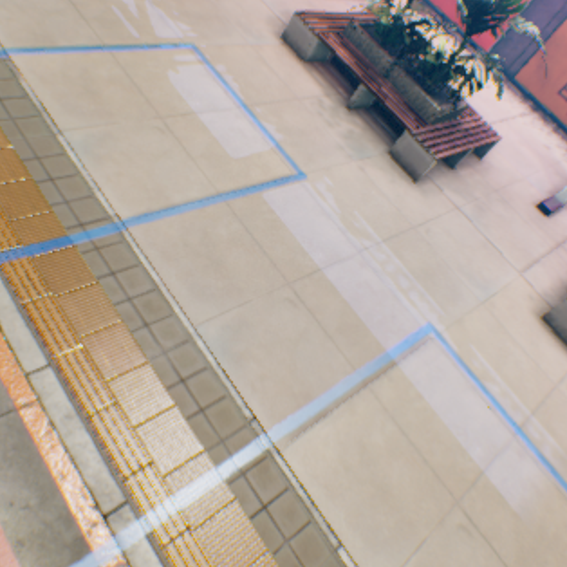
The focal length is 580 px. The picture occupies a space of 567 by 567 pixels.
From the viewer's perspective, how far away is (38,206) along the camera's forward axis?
19.9 feet

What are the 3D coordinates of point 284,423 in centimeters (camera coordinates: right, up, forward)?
(-1, -140, 597)

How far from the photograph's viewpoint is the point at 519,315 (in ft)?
30.0

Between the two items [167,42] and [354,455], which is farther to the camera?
[167,42]

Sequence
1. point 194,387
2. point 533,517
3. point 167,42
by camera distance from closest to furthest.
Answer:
point 194,387 → point 533,517 → point 167,42

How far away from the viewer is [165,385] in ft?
18.4

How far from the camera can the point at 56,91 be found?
7.20 metres

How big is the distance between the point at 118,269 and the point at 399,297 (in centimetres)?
388

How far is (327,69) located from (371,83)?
1.33 metres

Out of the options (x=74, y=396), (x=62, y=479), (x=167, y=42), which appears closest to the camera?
(x=62, y=479)

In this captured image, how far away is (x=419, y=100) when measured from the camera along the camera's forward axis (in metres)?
10.2

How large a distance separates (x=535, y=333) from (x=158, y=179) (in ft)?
19.9

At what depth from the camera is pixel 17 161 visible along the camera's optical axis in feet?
20.6

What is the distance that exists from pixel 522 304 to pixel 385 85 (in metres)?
4.47

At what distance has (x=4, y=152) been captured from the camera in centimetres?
627

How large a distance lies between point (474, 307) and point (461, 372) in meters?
1.36

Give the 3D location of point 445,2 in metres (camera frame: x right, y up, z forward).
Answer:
(4.35, 7.67, 15.48)

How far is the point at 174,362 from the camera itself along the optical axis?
5794mm

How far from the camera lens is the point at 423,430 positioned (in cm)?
682

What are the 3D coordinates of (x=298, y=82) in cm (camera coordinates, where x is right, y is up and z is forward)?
(25, 368, 1029)

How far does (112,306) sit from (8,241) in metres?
1.23

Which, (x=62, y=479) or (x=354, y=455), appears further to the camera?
(x=354, y=455)

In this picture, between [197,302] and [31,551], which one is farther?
[197,302]
